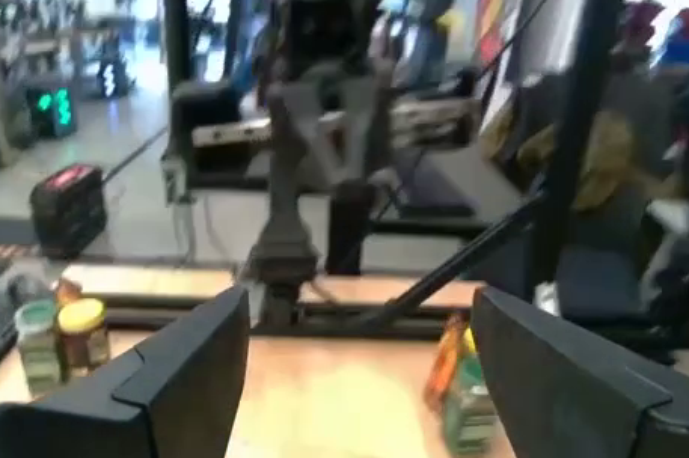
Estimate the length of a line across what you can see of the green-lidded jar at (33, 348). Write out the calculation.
Actual span ≈ 4.4 cm
Endpoints: (19, 350), (59, 345)
Span in the image = sqrt((59 - 19)^2 + (350 - 345)^2) = 40 px
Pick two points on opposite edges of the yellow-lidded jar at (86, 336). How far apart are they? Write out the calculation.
Actual span ≈ 5.0 cm
Endpoints: (62, 341), (106, 332)
Span in the image = sqrt((106 - 62)^2 + (341 - 332)^2) = 45 px
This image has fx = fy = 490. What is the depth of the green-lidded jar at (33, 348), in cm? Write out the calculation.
Distance = focal length * actual span / span in the image = 490 * 4.4 / 40 = 53.9 cm
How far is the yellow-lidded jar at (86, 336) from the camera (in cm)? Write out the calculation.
Distance = focal length * actual span / span in the image = 490 * 5.0 / 45 = 54.4 cm
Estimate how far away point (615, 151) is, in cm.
166.7
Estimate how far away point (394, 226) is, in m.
1.008
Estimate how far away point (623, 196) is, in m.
1.698
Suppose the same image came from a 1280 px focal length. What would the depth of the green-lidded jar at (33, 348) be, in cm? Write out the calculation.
Distance = focal length * actual span / span in the image = 1280 * 4.4 / 40 = 140.8 cm
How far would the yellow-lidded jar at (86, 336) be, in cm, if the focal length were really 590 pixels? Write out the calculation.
Distance = focal length * actual span / span in the image = 590 * 5.0 / 45 = 65.6 cm
